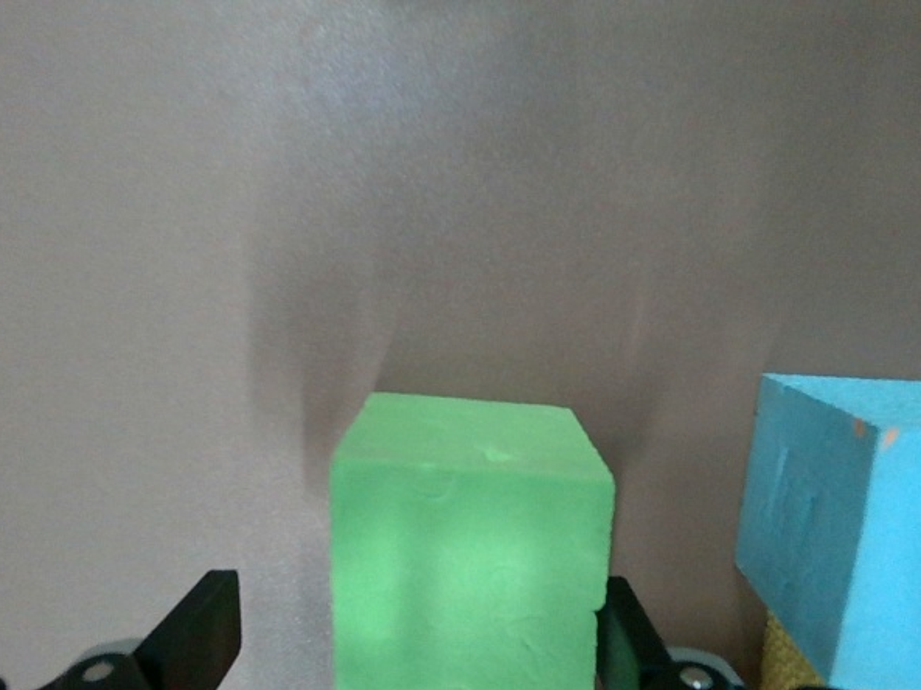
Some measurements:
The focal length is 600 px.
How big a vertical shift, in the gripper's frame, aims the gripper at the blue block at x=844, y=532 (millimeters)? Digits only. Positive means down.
-31
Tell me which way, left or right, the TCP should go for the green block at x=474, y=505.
right
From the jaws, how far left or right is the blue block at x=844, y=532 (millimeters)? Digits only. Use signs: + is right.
95
